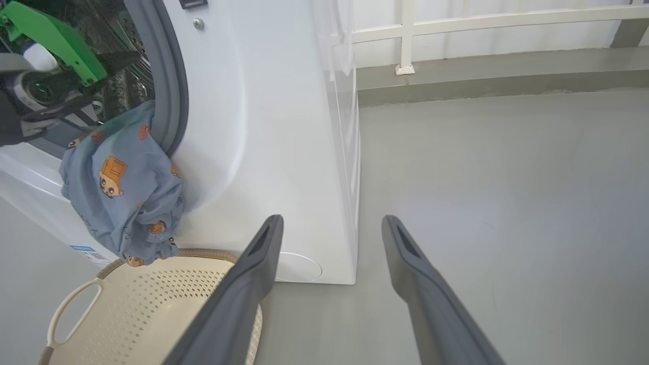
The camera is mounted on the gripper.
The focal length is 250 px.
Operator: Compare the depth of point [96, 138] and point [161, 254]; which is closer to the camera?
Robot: point [96, 138]
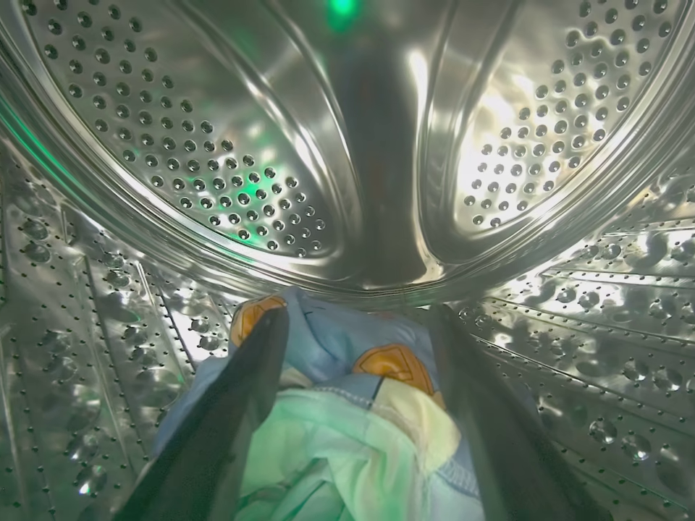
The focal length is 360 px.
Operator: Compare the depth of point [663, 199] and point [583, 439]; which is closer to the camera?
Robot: point [583, 439]
